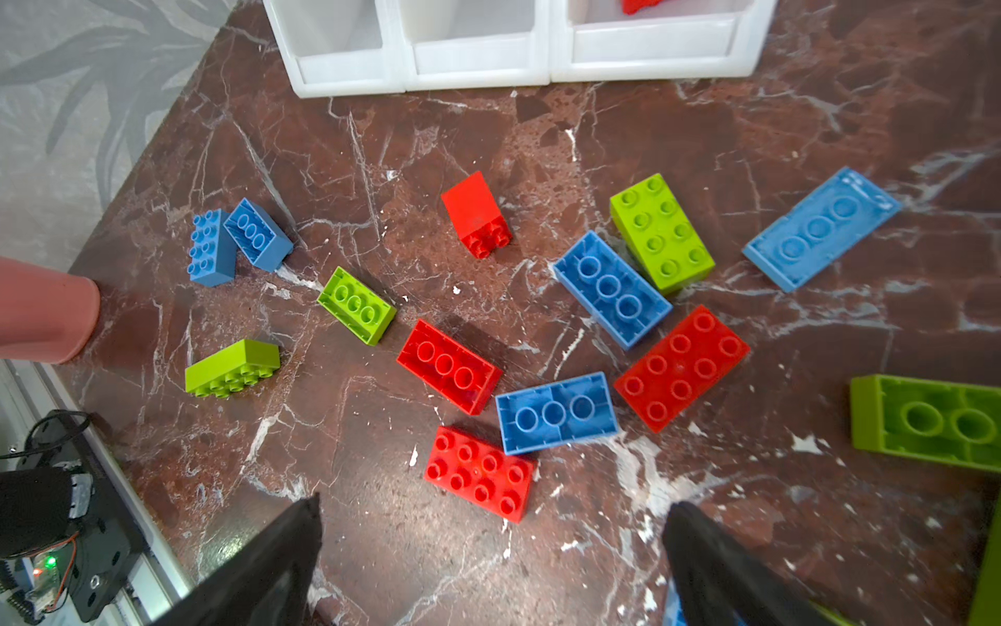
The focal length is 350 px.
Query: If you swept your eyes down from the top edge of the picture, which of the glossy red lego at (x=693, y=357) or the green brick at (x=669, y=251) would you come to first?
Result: The green brick.
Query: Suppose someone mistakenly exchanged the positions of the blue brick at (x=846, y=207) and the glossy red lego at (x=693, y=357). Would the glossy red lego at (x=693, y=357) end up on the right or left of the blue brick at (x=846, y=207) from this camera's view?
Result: Right.
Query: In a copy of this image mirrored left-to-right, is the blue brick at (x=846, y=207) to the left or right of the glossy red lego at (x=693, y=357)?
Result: Left.
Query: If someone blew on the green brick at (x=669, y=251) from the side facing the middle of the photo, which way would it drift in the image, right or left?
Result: Right.
